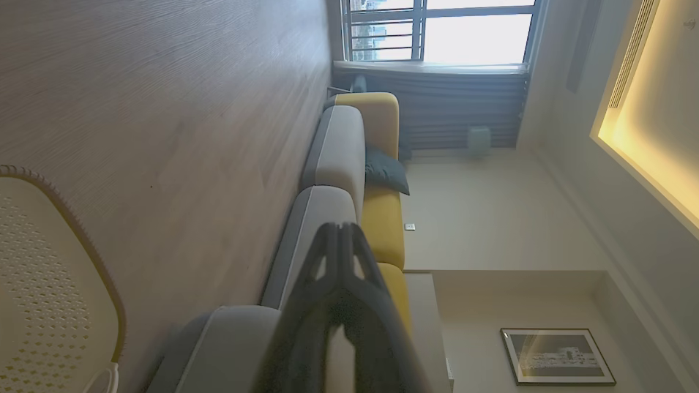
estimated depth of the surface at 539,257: 2.59 m
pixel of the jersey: not in the image
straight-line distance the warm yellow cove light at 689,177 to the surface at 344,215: 2.63 m
